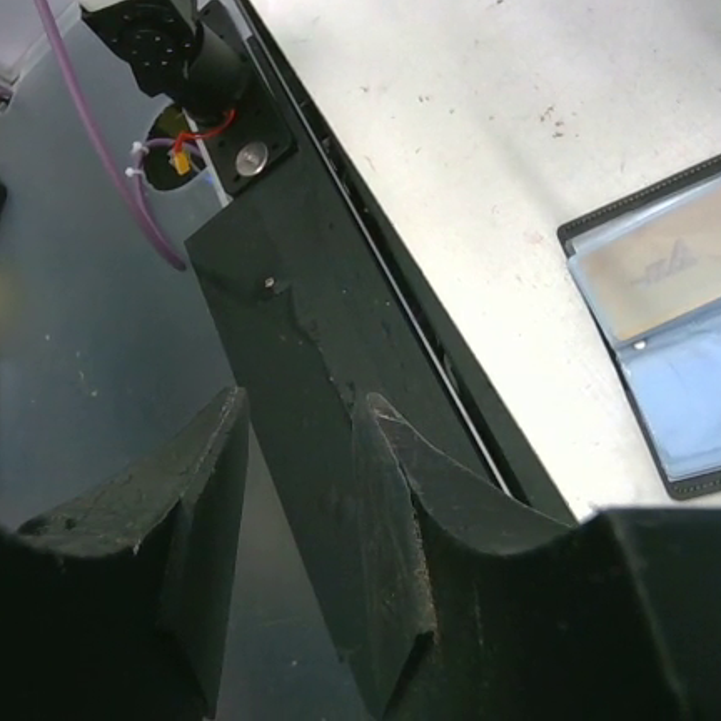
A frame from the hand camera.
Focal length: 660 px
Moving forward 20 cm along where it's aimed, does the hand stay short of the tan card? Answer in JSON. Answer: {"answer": false}
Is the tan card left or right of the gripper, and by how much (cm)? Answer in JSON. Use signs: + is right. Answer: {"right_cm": 20.3}
